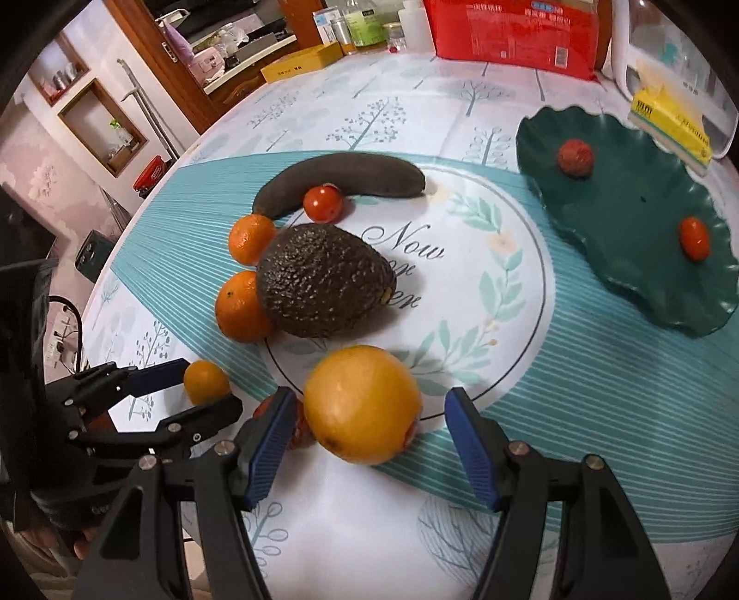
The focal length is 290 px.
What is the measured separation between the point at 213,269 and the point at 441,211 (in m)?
0.20

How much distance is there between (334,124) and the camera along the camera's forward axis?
27.3 centimetres

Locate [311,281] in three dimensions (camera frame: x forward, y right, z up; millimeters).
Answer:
(121, -26, 16)

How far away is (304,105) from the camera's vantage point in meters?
0.33

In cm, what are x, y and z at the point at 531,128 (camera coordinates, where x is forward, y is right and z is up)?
(16.8, 13.4, 15.8)

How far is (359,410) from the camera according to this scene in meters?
0.10

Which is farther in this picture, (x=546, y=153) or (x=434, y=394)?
(x=546, y=153)

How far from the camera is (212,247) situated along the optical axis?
0.24 m

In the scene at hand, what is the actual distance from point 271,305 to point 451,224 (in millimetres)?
125

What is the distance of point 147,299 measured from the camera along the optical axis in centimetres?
24.2

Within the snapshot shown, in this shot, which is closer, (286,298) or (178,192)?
(286,298)

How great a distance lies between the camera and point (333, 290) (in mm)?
124

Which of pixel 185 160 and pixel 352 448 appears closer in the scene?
pixel 352 448

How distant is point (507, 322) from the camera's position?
0.14m

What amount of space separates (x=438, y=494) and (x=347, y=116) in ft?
1.21

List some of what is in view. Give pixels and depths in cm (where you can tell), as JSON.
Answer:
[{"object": "large yellow-orange fruit", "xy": [363, 404], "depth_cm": 10.0}, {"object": "lychee", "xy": [575, 158], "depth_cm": 14.3}, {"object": "red package", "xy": [513, 33]}, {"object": "yellow pack", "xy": [669, 120]}, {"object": "green leaf plate", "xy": [633, 221]}, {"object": "yellow box", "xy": [303, 64]}]

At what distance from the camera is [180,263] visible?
9.63 inches

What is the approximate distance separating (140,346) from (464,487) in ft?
1.00
